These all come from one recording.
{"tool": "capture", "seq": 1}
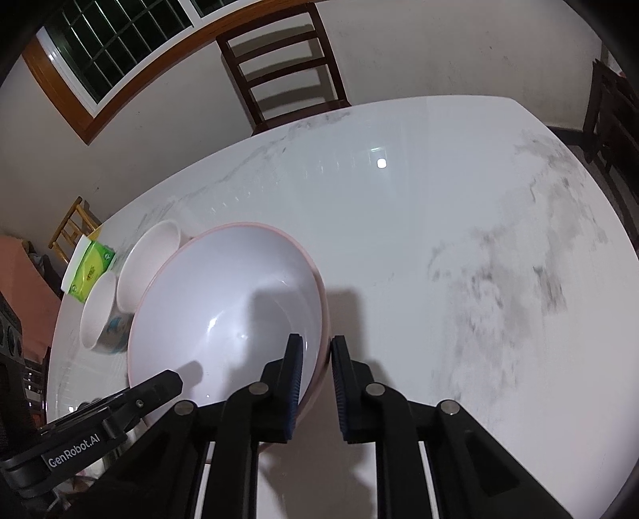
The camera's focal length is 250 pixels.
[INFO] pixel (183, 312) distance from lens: 181 mm
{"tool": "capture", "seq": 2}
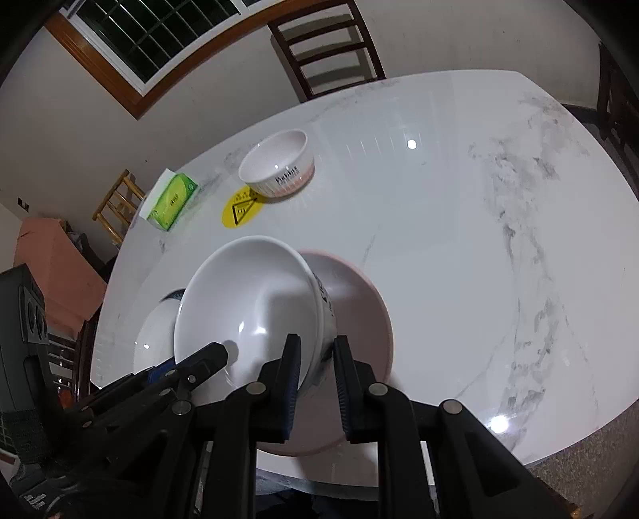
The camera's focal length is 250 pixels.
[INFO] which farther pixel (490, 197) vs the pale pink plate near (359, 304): pixel (490, 197)
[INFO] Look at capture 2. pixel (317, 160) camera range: 366 mm
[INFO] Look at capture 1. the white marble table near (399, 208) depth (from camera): 227 mm
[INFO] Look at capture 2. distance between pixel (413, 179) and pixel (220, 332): 275 mm
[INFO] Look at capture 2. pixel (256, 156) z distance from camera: 350 mm
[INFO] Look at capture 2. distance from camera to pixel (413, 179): 276 mm
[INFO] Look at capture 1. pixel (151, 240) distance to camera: 250 mm
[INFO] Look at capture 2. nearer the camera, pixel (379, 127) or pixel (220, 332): pixel (220, 332)
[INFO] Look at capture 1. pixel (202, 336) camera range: 190 mm
